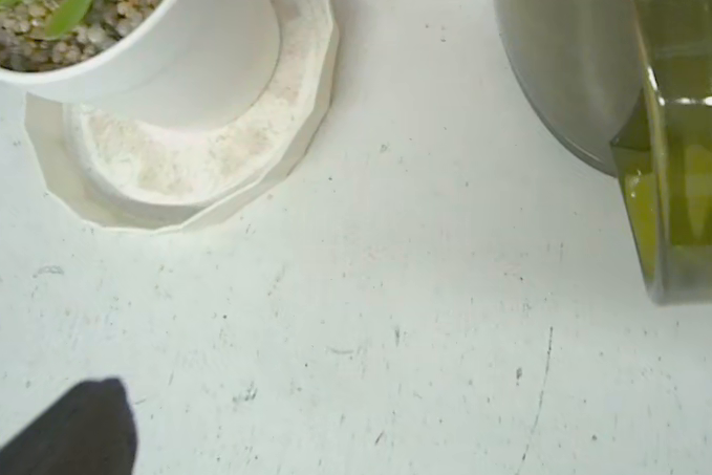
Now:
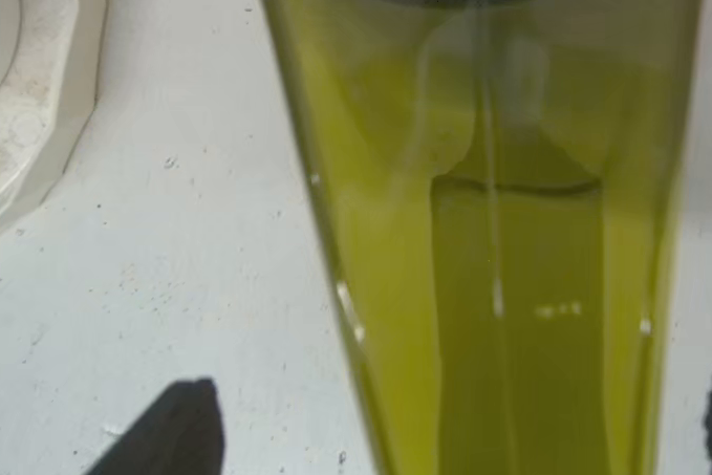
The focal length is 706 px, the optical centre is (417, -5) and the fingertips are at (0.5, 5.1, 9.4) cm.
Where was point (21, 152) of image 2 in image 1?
[276, 137]
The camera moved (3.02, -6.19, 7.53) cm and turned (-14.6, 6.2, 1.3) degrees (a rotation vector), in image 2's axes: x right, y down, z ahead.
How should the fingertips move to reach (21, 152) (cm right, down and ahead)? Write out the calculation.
Match in image 1: (276, 137)
Lens distortion: small
Corrected for the turn = (276, 137) rotated by (14.6, -6.2, -1.3) degrees = (199, -40)
Parallax in y = -40 - 152 = -192 px
Pixels from centre = -40 - (-5) = -35 px
Depth = (focal length × move down - pixels from centre × move ahead) / parallax = (706 × (-6.19) - (-35) × 7.53) / (-192) = (-4370.14 - (-263.55)) / (-192) = -4106.59 / (-192) = 21.4 cm
Right of the camera ≈ -12.1 cm
Down from the camera ≈ 4.5 cm
From the fingertips = (right, down, depth) - fingertips = (-12.1, 4.5, 21.4) - (0.5, 5.1, 9.4) = (-12.6, -0.6, 12.0) cm
Is that point where the fingertips would close? no
